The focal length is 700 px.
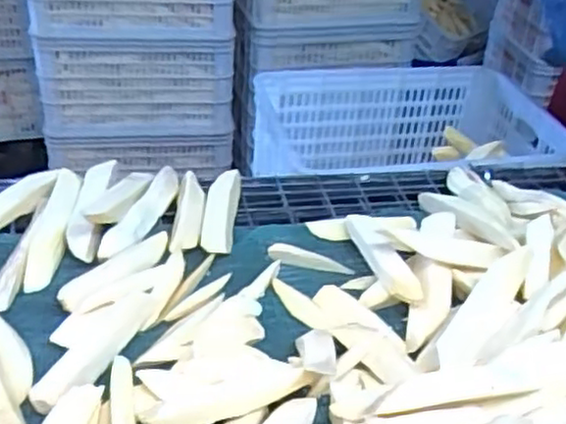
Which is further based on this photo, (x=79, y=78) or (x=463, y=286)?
(x=79, y=78)

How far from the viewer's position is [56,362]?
651 millimetres

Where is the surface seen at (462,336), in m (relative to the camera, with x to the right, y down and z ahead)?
(0.183, 0.126, 0.715)

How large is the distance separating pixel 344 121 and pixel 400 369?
79.8 cm

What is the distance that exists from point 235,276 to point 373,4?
1230 mm

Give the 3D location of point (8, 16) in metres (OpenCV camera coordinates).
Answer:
(-0.793, -0.566, 2.044)

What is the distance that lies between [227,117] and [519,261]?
1.285 metres

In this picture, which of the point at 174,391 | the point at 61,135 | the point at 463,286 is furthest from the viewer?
the point at 61,135

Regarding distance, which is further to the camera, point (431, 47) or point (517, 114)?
point (431, 47)

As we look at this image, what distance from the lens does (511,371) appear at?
60.4 cm

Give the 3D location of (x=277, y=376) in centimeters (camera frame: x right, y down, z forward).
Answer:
(-0.5, 15.1, 65.5)

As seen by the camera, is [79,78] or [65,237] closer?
[65,237]

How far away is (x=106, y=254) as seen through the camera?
790mm

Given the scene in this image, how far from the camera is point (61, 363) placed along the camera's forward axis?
64.5 centimetres

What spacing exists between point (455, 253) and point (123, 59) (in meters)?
1.259

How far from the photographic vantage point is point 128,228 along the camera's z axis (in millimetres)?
811

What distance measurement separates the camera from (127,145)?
1.945 m

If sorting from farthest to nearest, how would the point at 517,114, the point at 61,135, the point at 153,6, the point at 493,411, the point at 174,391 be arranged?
1. the point at 61,135
2. the point at 153,6
3. the point at 517,114
4. the point at 174,391
5. the point at 493,411

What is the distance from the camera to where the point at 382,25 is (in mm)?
1845

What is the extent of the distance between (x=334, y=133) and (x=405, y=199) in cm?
46.2

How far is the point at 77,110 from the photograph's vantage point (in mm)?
1884

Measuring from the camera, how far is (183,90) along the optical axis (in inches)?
73.41

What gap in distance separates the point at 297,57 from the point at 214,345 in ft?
4.373
